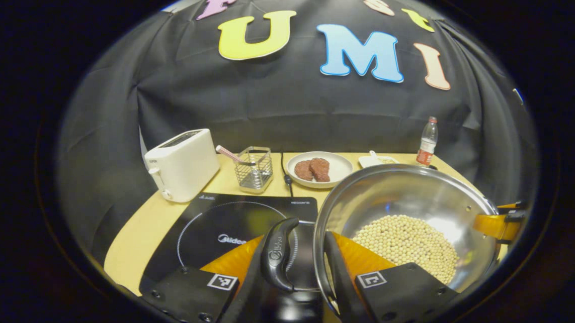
Relative to the camera, the spot at (235, 137) sits at a depth of 68.3 cm.
Relative to the camera, the spot at (226, 172) sits at a depth of 56.2 cm.
Relative to the camera, the spot at (201, 234) sits at a depth of 23.6 cm.
Relative to the camera, the spot at (333, 129) sits at a depth of 63.1 cm.
